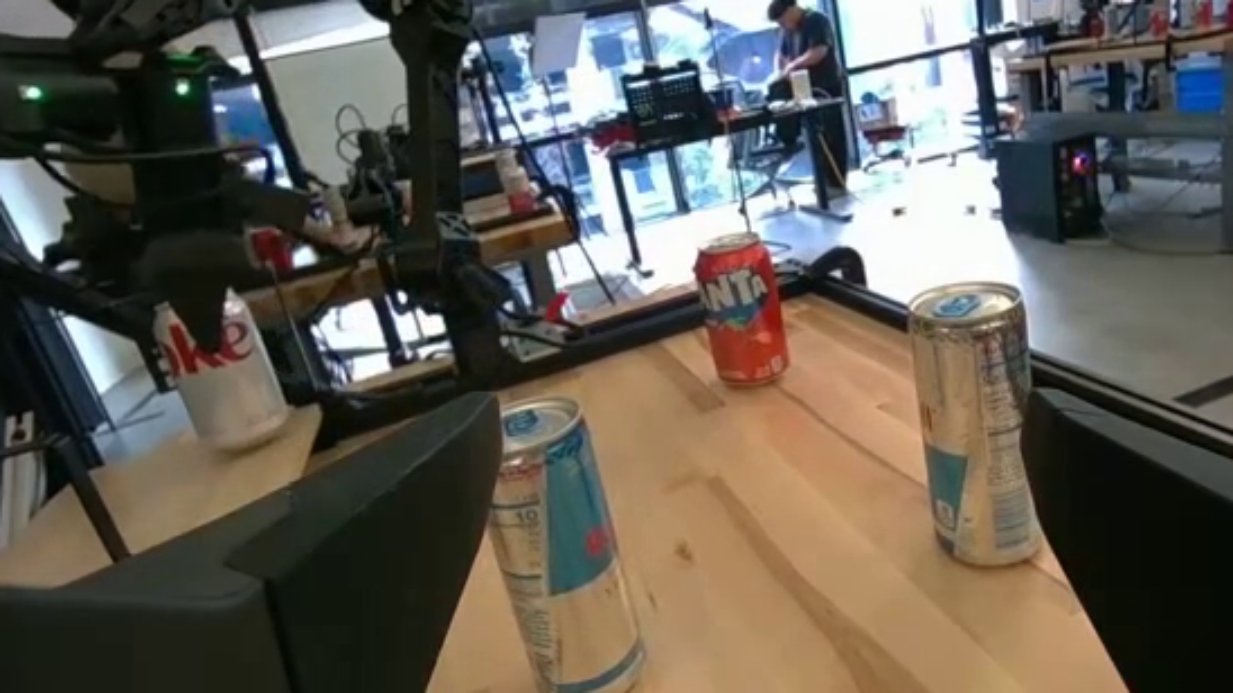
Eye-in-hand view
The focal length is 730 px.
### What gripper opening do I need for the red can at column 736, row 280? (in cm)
About 6.2cm, judging by the image.

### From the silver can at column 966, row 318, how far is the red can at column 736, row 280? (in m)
They're about 0.288m apart.

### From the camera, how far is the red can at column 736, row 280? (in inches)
It's roughly 23.5in from the lens.

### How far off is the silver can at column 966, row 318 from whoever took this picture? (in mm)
That's 326mm.

